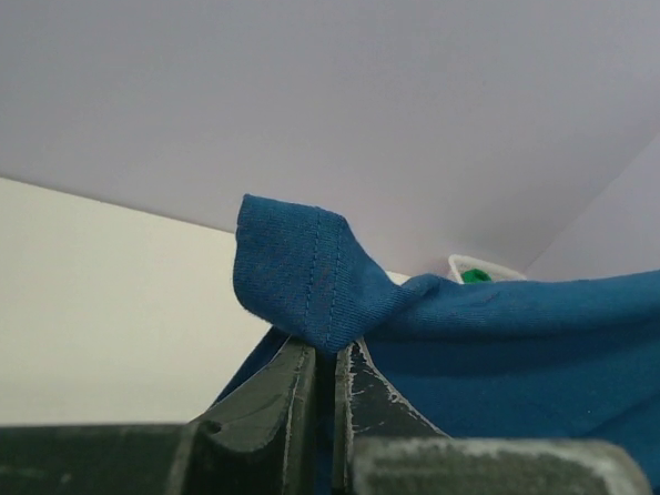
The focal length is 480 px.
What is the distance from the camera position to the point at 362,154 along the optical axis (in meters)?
0.829

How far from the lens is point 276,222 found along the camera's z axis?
0.134 meters

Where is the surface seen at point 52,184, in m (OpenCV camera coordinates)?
(-0.435, -0.098, 0.770)

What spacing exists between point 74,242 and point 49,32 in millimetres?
282

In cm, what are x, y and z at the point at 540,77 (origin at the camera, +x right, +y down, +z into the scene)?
(35.5, -28.6, 78.1)

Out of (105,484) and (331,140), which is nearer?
(105,484)

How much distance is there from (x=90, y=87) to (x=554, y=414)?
0.713 metres

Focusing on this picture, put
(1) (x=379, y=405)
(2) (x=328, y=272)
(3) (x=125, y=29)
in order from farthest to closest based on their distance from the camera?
(3) (x=125, y=29), (2) (x=328, y=272), (1) (x=379, y=405)

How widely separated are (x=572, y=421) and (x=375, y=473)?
0.613 ft

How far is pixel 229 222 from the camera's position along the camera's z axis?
2.885ft

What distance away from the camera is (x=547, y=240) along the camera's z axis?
1072 mm

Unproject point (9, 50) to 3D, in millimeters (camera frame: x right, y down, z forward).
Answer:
(-410, -252, 632)

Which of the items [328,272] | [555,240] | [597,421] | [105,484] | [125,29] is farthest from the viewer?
[555,240]

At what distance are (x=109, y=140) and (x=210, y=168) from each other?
0.500 feet

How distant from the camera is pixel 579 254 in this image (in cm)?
101.3

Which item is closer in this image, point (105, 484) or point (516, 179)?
point (105, 484)

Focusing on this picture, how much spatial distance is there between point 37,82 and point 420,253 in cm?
73.3

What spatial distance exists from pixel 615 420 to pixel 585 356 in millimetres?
42

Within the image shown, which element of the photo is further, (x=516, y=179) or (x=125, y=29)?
(x=516, y=179)

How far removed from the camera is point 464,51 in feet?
2.397

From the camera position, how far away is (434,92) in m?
0.770

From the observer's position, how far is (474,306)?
15.4 cm

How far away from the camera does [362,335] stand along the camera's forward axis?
0.133 metres
